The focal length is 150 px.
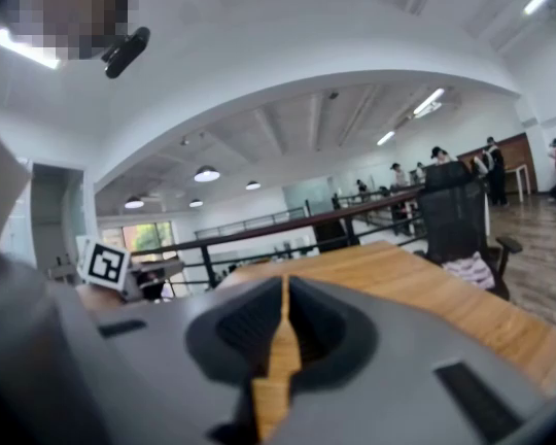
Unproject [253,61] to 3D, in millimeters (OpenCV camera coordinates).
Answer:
(-262, -1556, 1033)

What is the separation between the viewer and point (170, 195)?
4.889 m

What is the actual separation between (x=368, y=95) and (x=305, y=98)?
162.6 cm

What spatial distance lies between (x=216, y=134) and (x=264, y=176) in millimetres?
2887

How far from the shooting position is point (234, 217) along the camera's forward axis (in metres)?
6.765

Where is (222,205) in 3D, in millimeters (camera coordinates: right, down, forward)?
(-2490, -733, 6767)

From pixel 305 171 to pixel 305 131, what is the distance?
175.8 centimetres

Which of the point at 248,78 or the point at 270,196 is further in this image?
the point at 270,196

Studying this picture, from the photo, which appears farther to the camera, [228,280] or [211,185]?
[211,185]

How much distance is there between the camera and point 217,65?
3.601 feet

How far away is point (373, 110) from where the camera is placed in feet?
11.146

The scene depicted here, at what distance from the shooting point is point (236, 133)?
4084 mm

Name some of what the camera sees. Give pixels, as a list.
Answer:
- table (436,297)

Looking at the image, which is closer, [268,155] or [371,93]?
[371,93]

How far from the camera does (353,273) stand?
622 millimetres

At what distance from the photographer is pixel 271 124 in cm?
401.3

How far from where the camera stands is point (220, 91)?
1112 millimetres

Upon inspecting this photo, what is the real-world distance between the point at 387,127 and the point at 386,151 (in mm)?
1090
